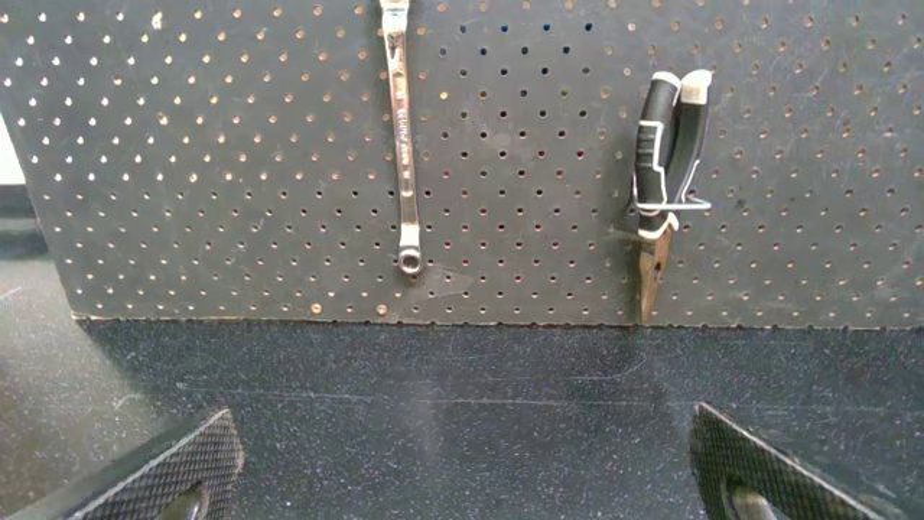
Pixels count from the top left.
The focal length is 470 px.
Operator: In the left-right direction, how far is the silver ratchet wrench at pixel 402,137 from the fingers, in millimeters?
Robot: From here, 48 mm left.
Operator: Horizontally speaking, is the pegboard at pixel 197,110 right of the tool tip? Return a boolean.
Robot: False
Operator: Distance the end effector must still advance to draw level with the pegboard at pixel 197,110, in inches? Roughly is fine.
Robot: Still 10 in.
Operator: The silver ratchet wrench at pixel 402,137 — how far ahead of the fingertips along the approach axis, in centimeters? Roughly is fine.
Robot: It's 23 cm.
